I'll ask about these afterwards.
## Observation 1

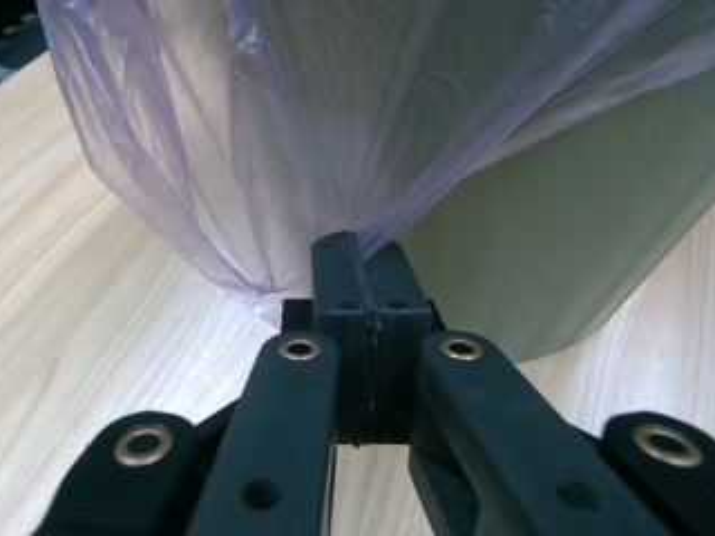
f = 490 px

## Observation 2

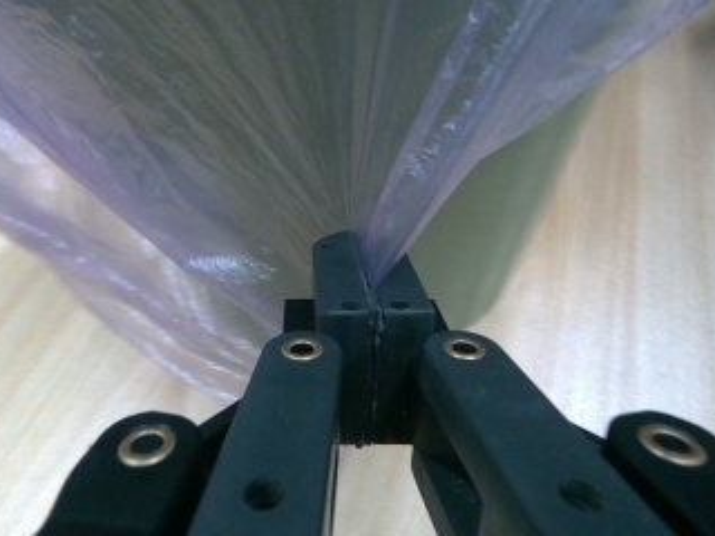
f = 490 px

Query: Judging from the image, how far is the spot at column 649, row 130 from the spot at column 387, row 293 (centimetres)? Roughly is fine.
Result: A string stretched from the spot at column 649, row 130 to the spot at column 387, row 293 would measure 25 centimetres.
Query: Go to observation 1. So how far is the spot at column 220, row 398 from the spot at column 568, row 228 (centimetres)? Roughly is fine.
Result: The direct distance between the spot at column 220, row 398 and the spot at column 568, row 228 works out to 14 centimetres.
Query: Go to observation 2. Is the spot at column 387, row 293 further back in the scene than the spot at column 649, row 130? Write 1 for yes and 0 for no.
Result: 0
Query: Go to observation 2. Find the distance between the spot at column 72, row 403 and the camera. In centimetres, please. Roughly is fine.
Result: The image puts the spot at column 72, row 403 at a depth of 19 centimetres.
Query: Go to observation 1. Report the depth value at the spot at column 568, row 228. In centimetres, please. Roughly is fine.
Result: The camera's distance to the spot at column 568, row 228 comes out to 14 centimetres.
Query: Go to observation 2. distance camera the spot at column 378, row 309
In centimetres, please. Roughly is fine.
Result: The spot at column 378, row 309 lies at roughly 8 centimetres from the camera.
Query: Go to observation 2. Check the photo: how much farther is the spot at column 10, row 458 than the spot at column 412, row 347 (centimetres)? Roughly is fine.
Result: The distance from the camera to the spot at column 10, row 458 exceeds that to the spot at column 412, row 347 by 10 centimetres.
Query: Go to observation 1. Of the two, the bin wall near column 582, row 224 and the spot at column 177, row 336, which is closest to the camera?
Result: Comparing the bin wall near column 582, row 224 with the spot at column 177, row 336, the nearer to the camera is the bin wall near column 582, row 224.
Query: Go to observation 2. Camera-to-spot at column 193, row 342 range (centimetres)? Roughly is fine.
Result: Looking through the camera, the spot at column 193, row 342 is about 20 centimetres away.
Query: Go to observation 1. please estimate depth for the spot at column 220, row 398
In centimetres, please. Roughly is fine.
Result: The distance from the camera to the spot at column 220, row 398 is 19 centimetres.
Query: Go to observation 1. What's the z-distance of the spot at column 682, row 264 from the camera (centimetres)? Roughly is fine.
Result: From the lens, the spot at column 682, row 264 is about 22 centimetres away.
